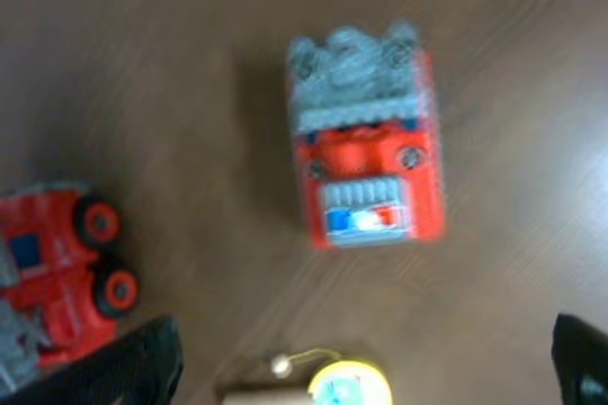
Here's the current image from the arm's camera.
Forward distance along the tool axis, fingertips to the red toy car located at (63, 279), in cm? Reply in plain English. The red toy car located at (63, 279) lies ahead of the gripper tips, along the gripper axis, by 8.6 cm.
How much do the fingers need to go left or right to get in line with the red toy car located at (63, 279), in cm? Reply in plain English. To line the gripper up with the red toy car located at (63, 279), it needs to move 15.8 cm to the left.
